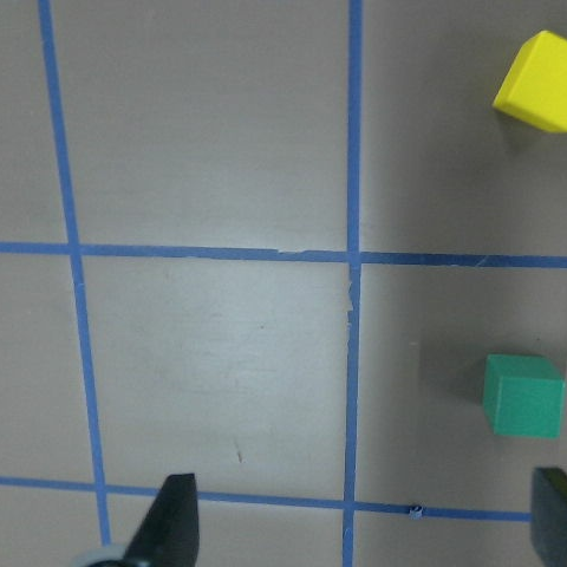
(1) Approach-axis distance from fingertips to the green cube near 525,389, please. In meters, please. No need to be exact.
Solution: ~0.25 m
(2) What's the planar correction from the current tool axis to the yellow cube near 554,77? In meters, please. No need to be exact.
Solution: right 0.14 m, then up 0.17 m
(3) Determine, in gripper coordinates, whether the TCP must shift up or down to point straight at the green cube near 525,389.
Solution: down
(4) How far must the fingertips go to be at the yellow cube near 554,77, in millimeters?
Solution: ~307 mm
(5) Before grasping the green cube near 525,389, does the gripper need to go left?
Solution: no
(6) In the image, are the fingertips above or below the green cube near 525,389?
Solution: below
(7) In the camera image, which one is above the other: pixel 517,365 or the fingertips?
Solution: pixel 517,365
